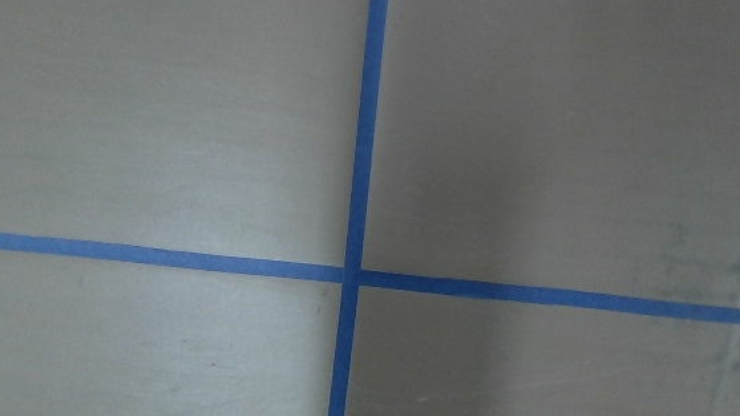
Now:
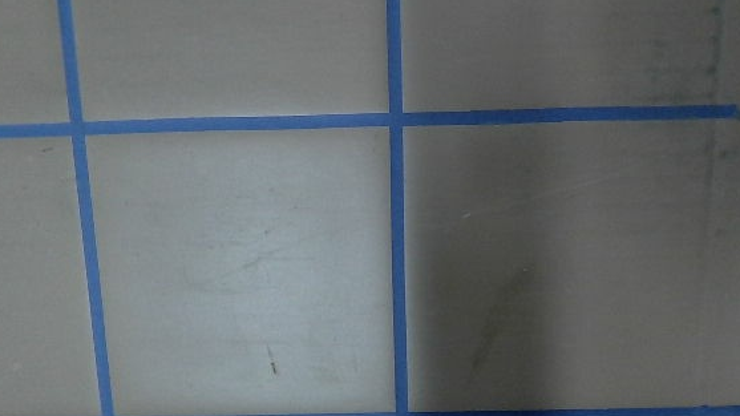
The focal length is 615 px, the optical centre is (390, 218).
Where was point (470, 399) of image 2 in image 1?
out of view
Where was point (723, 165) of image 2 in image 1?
[735, 378]
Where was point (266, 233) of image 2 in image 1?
[172, 391]
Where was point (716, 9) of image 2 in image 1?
out of view
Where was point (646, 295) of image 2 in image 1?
out of view
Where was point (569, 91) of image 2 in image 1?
[565, 270]
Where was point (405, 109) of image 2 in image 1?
[364, 266]
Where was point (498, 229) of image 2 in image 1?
out of view
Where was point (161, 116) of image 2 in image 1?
[55, 235]
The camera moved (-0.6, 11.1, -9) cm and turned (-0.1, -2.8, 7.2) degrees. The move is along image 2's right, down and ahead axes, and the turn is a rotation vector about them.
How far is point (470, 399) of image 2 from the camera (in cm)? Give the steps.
Same point in image 1: out of view, so can't triangulate
Depth ≈ 50.0 cm
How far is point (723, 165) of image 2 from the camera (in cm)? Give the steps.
Same point in image 1: (735, 378)
Lens distortion: small
Without the rotation = (735, 378) rotated by (0.1, 2.8, -7.2) degrees = (793, 334)
Disparity in y = 334 - 165 = 169 px
Pixels from centre = 334 - 218 = 116 px
Depth = (focal length × move down - pixels from centre × move ahead) / disparity = (615 × 11.1 - 116 × (-9)) / 169 = (6826.5 - (-1044)) / 169 = 7870.5 / 169 = 46.6 cm
